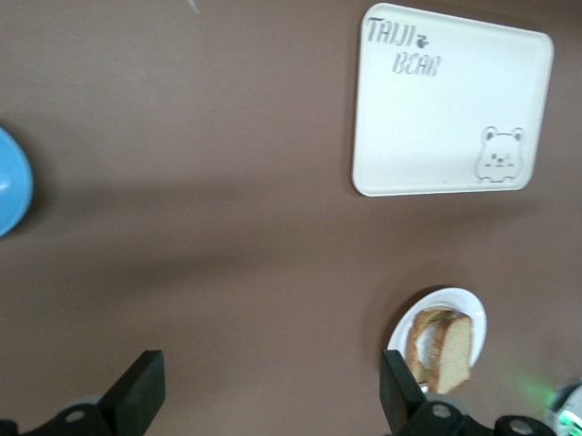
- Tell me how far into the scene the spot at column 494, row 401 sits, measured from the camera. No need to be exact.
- 0.82 m
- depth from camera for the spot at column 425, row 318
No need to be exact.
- 0.64 m
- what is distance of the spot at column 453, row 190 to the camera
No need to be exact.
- 0.62 m
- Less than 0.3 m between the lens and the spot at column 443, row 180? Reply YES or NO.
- NO
